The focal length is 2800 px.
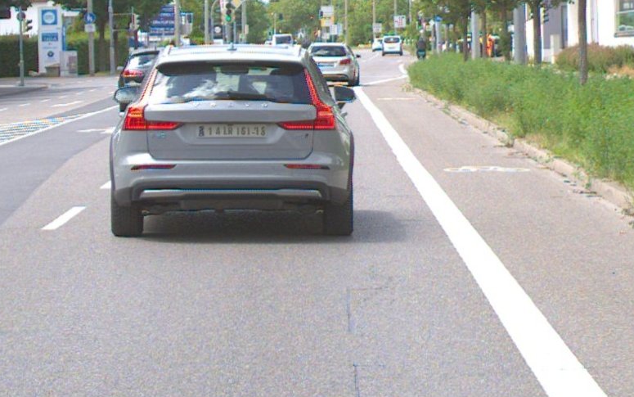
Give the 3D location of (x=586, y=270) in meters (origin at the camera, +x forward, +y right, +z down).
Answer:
(18.76, 1.80, 0.48)

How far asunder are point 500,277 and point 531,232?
4448 mm

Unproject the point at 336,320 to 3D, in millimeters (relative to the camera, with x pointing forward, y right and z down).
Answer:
(15336, 108, 659)

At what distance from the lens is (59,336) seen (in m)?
14.4

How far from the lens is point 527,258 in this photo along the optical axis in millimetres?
19704

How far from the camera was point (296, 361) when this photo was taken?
43.7 feet

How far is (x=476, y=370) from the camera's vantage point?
13050 mm

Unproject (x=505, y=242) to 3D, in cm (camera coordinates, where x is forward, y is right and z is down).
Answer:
(2134, 143, 33)

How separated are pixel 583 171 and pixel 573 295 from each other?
14.7 m

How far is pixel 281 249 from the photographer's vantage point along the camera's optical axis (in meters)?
20.5

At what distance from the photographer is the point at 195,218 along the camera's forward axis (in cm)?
2098

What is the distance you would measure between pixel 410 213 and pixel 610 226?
97.9 inches

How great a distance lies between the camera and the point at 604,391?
12177 millimetres

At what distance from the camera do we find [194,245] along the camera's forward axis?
20885 mm

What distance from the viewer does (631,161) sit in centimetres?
2694
